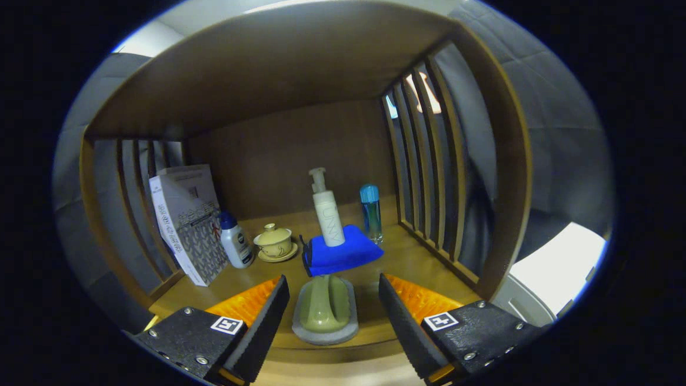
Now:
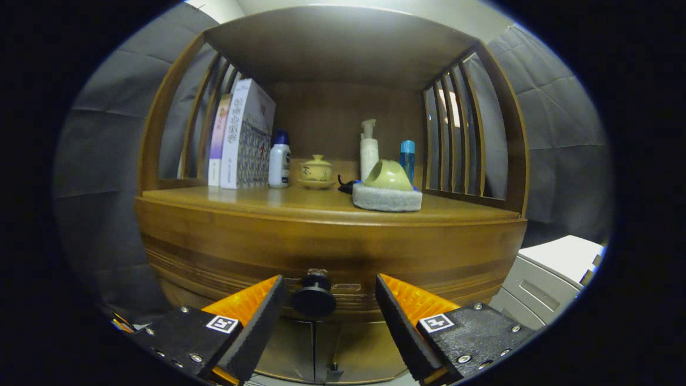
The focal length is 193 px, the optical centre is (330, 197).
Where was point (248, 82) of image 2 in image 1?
[158, 180]
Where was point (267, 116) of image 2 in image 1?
[203, 193]
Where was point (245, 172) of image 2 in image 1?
[207, 266]
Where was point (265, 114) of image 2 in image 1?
[199, 194]
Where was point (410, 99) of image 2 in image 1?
[366, 112]
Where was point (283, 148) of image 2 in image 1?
[232, 233]
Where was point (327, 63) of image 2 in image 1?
[242, 102]
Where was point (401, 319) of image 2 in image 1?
on the gripper
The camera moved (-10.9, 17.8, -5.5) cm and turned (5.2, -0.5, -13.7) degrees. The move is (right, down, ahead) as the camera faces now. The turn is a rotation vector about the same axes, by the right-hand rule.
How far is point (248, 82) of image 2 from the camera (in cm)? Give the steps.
Same point in image 1: (158, 180)
Lens distortion: too large to triangulate
Estimated depth ≈ 28.9 cm
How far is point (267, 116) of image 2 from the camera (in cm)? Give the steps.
Same point in image 1: (203, 193)
Lens distortion: too large to triangulate
Estimated depth ≈ 40.9 cm
